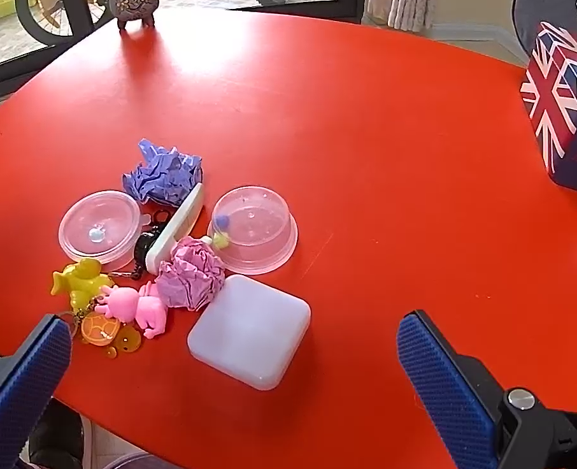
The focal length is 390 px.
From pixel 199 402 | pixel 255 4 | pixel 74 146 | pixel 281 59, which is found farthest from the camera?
pixel 255 4

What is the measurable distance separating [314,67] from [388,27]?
3.754 ft

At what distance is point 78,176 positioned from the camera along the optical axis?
0.978 ft

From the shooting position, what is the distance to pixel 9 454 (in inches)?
2.41

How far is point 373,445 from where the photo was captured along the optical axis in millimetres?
185

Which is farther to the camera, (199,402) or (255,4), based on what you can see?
(255,4)

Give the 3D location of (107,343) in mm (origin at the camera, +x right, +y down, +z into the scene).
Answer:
(-103, 65, 204)

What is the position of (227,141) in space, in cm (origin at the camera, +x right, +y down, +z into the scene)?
(-5.1, -8.0, 32.6)

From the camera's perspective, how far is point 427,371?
9.6 cm

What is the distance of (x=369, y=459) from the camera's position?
0.180 metres

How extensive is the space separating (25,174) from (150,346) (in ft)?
0.720

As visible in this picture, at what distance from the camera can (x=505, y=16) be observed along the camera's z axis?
1.346 m

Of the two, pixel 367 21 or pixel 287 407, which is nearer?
pixel 287 407

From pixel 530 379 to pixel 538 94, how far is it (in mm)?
295

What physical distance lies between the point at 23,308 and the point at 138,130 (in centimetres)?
19.3

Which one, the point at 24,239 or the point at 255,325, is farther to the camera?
the point at 24,239

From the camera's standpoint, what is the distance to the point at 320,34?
0.458m

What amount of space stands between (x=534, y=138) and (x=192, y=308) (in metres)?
0.366

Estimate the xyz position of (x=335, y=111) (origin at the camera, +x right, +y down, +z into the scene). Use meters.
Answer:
(0.046, -0.114, 0.354)

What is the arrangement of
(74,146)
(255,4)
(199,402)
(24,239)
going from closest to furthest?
(199,402) → (24,239) → (74,146) → (255,4)

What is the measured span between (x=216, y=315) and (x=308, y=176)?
0.450 feet

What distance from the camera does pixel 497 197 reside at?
11.53 inches

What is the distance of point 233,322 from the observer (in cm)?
21.2
